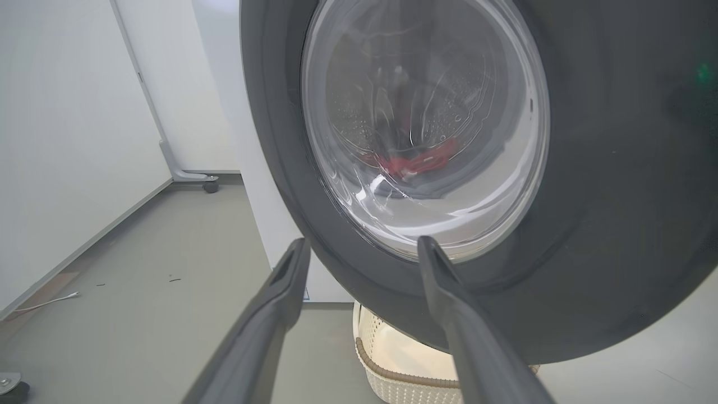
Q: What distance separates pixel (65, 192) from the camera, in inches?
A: 28.0
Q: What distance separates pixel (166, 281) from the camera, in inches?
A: 28.0
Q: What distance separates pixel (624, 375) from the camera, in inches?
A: 18.5
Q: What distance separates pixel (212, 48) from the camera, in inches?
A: 13.7
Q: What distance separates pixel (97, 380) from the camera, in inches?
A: 19.4
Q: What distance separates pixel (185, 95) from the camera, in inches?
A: 36.0
